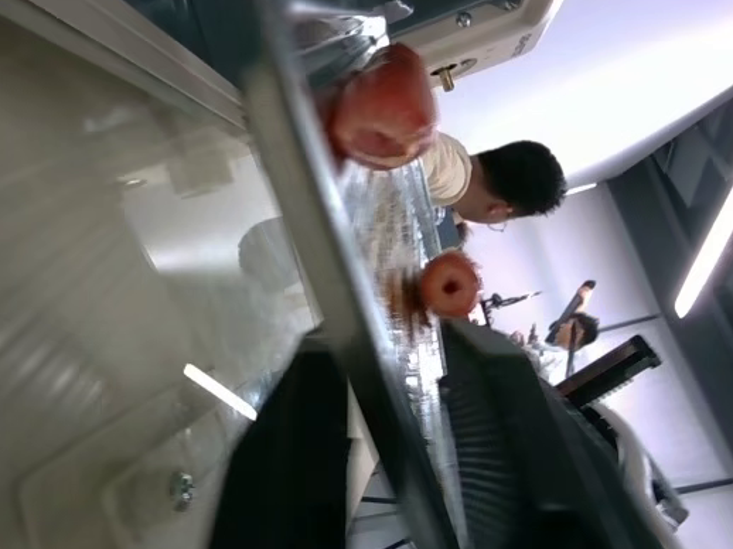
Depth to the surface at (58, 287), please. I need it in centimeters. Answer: 15.0 cm.
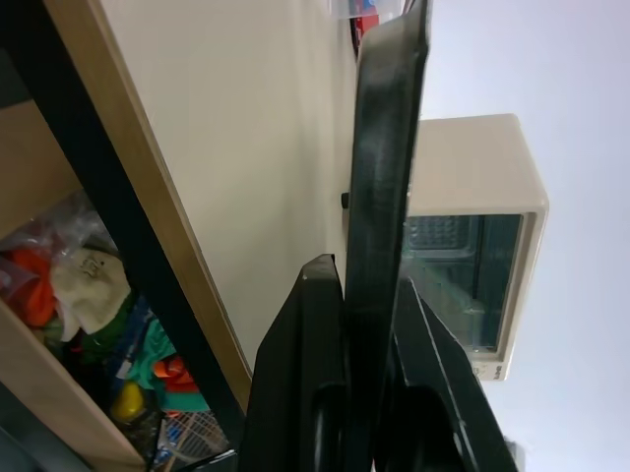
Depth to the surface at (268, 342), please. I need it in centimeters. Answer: 7.0 cm.
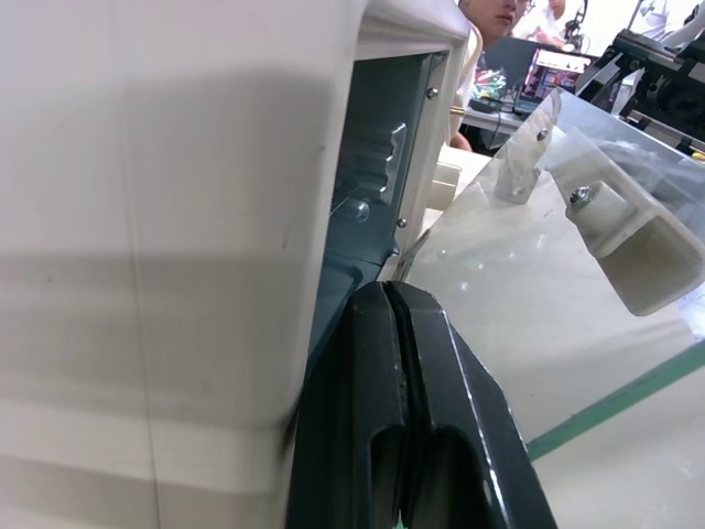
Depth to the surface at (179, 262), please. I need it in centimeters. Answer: 6.0 cm.
